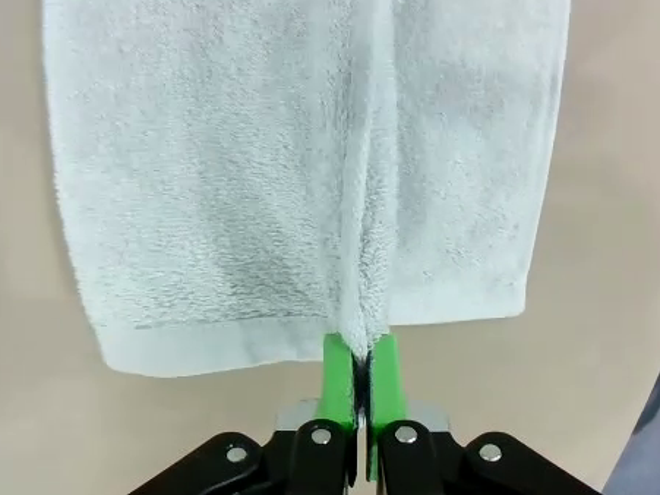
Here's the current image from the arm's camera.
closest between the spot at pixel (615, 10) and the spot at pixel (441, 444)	The spot at pixel (441, 444).
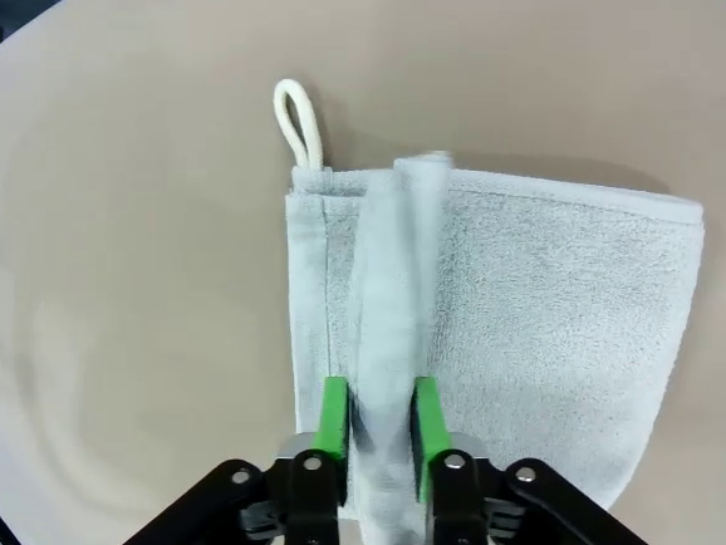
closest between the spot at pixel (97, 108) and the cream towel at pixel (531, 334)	The cream towel at pixel (531, 334).
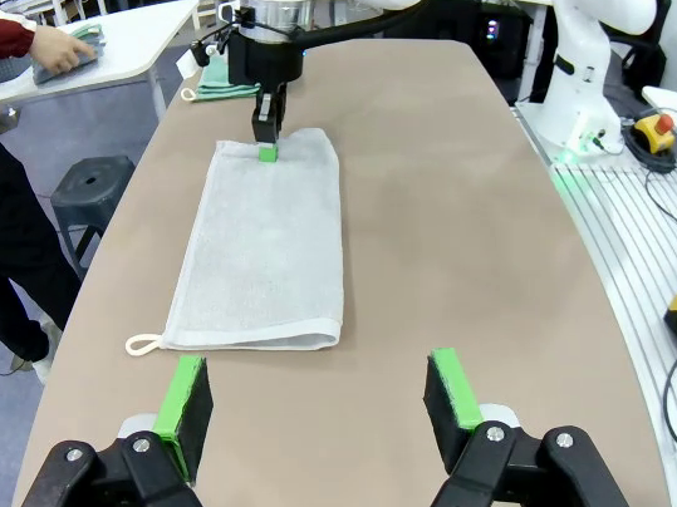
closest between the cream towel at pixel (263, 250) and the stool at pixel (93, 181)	The cream towel.
